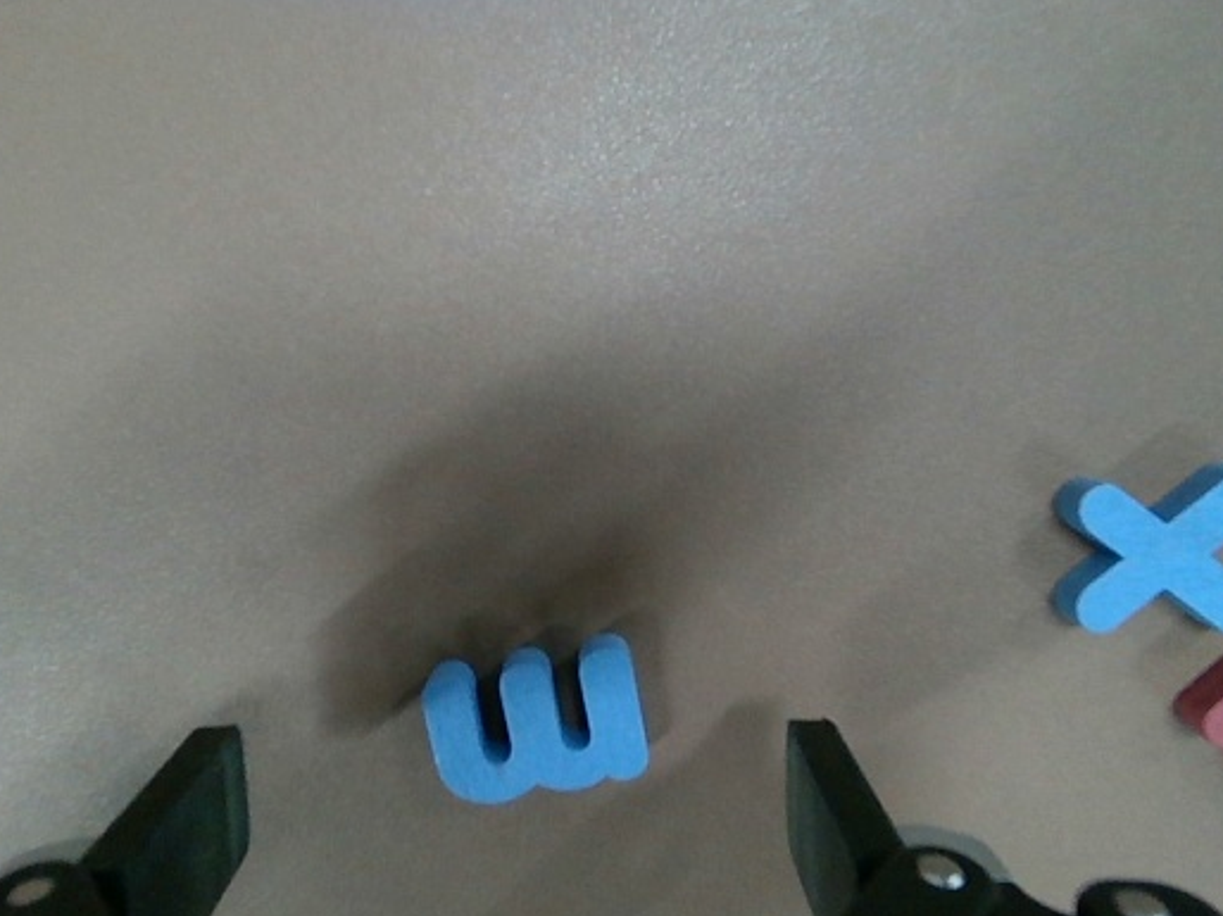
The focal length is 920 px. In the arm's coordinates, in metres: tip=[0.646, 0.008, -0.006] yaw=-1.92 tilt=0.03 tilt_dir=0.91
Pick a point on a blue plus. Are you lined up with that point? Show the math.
Blue plus: at (1162, 546)
Spot straight below the gripper: (517, 736)
Error right in the picture: about 0.108 m
Error up in the picture: about 0.034 m
Picture right, in the arm's axes = (cos(yaw), sin(yaw)) = (cos(-1.92), sin(-1.92)) = (-0.342, -0.940)
Picture up, in the arm's axes = (-sin(yaw), cos(yaw)) = (0.940, -0.342)
Move = error right * picture right + error up * picture up = 0.108 * (-0.342, -0.940) + 0.034 * (0.940, -0.342) = (-0.005, -0.113) m
Target = tip + move = (0.646, 0.008) + (-0.005, -0.113) = (0.641, -0.105) m
Distance to move = sqrt((-0.005)^2 + (-0.113)^2) = 0.113 m
Lined up (within 0.02 m)? 0.113 >= 0.02, so no
